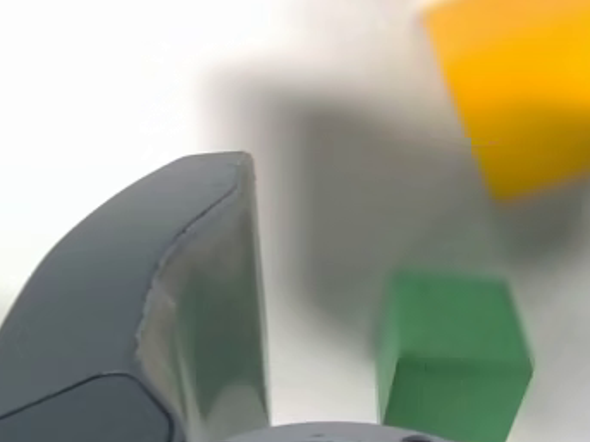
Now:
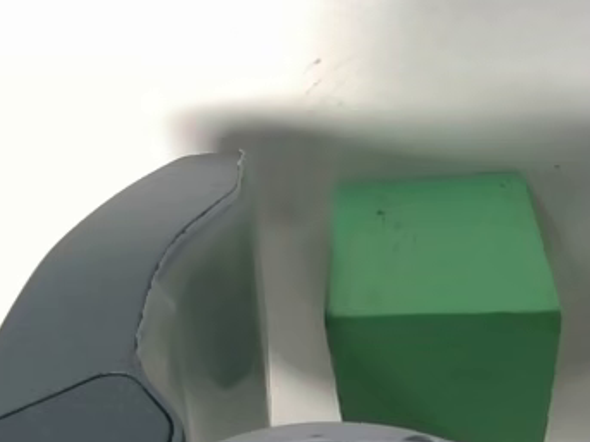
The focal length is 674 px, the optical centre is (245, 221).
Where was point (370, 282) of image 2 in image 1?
[424, 341]
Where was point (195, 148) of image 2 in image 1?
[304, 235]
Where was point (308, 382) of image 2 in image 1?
[323, 403]
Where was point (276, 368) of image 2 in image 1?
[304, 390]
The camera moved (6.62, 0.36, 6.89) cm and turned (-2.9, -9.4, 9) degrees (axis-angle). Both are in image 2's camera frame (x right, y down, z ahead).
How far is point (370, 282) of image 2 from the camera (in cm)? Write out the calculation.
Match in image 1: (424, 341)
Lens distortion: small
With the camera's turn undone = (424, 341) rotated by (2.9, 9.4, -9) degrees = (562, 272)
Parallax in x = 562 − 370 = 192 px
Pixels from centre = 562 − 245 = 317 px
Depth = (focal length × move right − pixels from centre × move ahead) ÷ parallax = (674 × 6.62 − 317 × 6.89) ÷ 192 = (4461.88 − 2184.13) ÷ 192 = 2277.75 ÷ 192 = 11.9 cm
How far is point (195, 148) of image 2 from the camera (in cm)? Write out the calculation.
Match in image 1: (304, 235)
Lens distortion: small
With the camera's turn undone = (304, 235) rotated by (2.9, 9.4, -9) degrees = (417, 182)
Parallax in x = 417 − 195 = 222 px
Pixels from centre = 417 − 245 = 172 px
Depth = (focal length × move right − pixels from centre × move ahead) ÷ parallax = (674 × 6.62 − 172 × 6.89) ÷ 222 = (4461.88 − 1185.08) ÷ 222 = 3276.8 ÷ 222 = 14.8 cm
